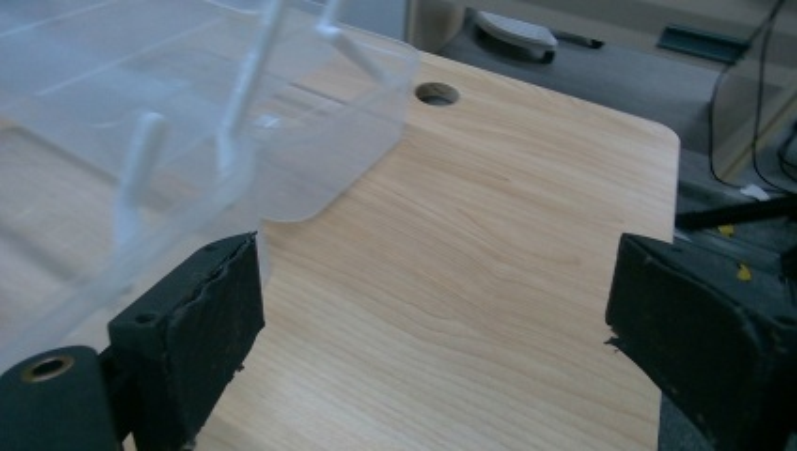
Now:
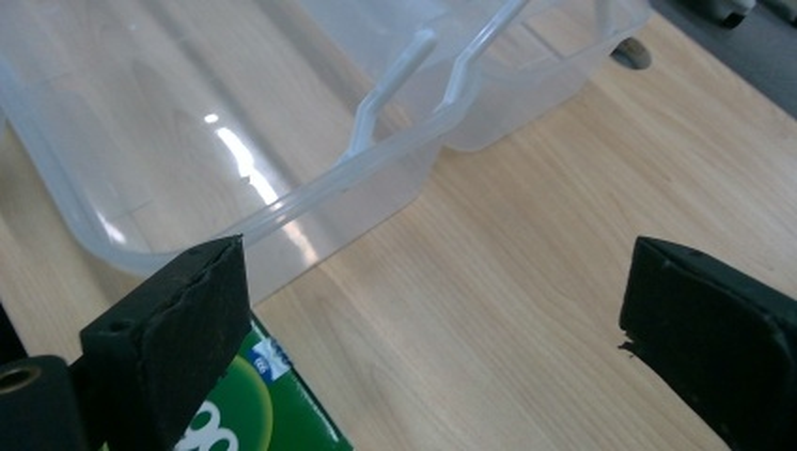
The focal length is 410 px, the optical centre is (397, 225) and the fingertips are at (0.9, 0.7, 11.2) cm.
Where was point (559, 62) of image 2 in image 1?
[344, 107]
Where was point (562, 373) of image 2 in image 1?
[466, 396]
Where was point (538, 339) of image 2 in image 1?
[430, 372]
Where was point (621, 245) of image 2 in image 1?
[483, 250]
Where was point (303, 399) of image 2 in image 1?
out of view
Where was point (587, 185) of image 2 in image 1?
[434, 210]
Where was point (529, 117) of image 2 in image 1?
[358, 170]
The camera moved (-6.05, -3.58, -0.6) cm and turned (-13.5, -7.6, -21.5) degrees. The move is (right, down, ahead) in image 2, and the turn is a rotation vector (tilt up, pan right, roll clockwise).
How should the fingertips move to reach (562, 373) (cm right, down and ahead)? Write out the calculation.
Match in image 1: (466, 396)
Lens distortion: small
With the camera's turn undone = (466, 396) rotated by (13.5, 7.6, 21.5) degrees = (468, 317)
Parallax in x = 468 - 562 = -94 px
Pixels from centre = 468 - 397 = 71 px
Depth = (focal length * move right - pixels from centre * move ahead) / parallax = (410 * (-6.05) - 71 * (-0.6)) / (-94) = (-2480.5 - (-42.6)) / (-94) = -2437.9 / (-94) = 25.9 cm
Right of the camera ≈ 10.6 cm
Down from the camera ≈ 9.5 cm
From the fingertips = (right, down, depth) - fingertips = (10.6, 9.5, 25.9) - (0.9, 0.7, 11.2) = (9.7, 8.8, 14.7) cm
Is that point where the fingertips would close? no
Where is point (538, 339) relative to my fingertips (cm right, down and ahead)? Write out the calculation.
Match in image 1: (430, 372)
Lens distortion: small
With the camera's turn undone = (430, 372) rotated by (13.5, 7.6, 21.5) degrees = (444, 284)
Parallax in x = 444 - 538 = -94 px
Pixels from centre = 444 - 397 = 47 px
Depth = (focal length * move right - pixels from centre * move ahead) / parallax = (410 * (-6.05) - 47 * (-0.6)) / (-94) = (-2480.5 - (-28.2)) / (-94) = -2452.3 / (-94) = 26.1 cm
Right of the camera = (x - centre x) * depth / focal length = (538 - 397) * 26.1 / 410 = 9.0 cm
Down from the camera = (y - centre y) * depth / focal length = (339 - 225) * 26.1 / 410 = 7.3 cm
From the fingertips = (right, down, depth) - fingertips = (9.0, 7.3, 26.1) - (0.9, 0.7, 11.2) = (8.1, 6.6, 14.9) cm
Is that point where the fingertips would close? no
